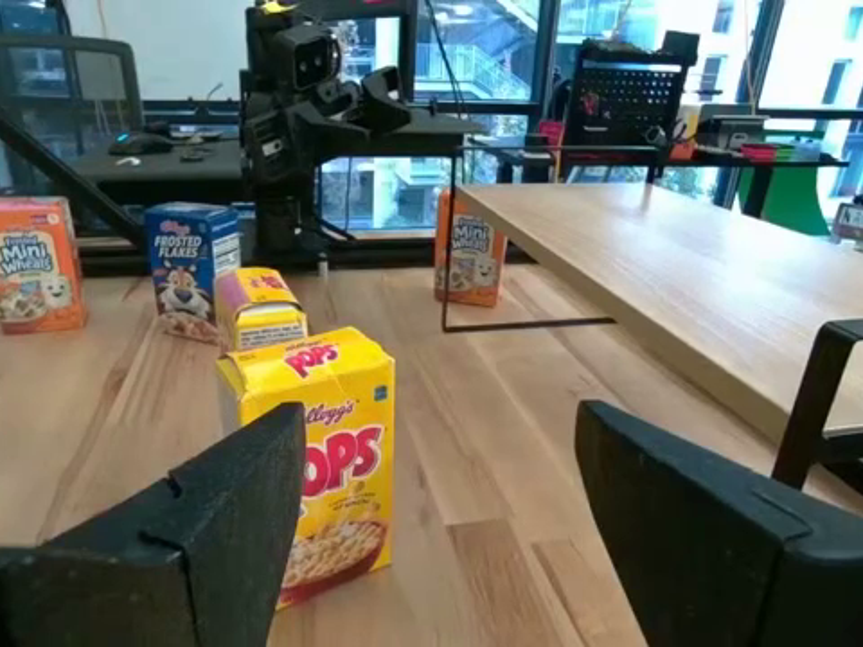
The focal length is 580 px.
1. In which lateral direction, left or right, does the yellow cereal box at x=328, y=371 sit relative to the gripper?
I'm going with left.
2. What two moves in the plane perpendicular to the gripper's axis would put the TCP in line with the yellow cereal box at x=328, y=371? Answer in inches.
The gripper should go 1.5 inches left and 2.1 inches down.
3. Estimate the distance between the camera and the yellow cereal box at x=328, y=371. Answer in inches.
That's 10.0 inches.
